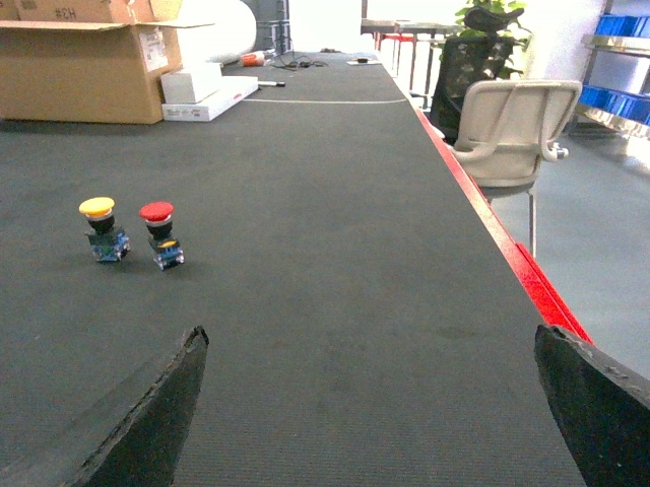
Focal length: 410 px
How far away does pixel [148, 114] sit from the point where this was shot, in centimetres? Round it. Answer in a sentence.
It's roughly 111cm from the lens.
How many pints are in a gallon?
There are eight pints in a gallon.
Range to pixel [353, 127], in centimetres? Round it. Answer in a sentence.
The camera is 112cm from pixel [353, 127].
How far does the camera sit from pixel [457, 390], in centimetres? Round it. Tell me briefly.
Close to 36cm.
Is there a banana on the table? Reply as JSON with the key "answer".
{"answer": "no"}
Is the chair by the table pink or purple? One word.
Beige
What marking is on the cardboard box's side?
There is a pale printed label on its side.
Compare the red edge strip at [508, 255] with the pale office chair at [513, 126]: which one is closer to the camera? Tell me briefly.
The red edge strip, I think.
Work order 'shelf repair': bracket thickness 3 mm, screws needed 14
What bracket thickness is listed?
3 mm
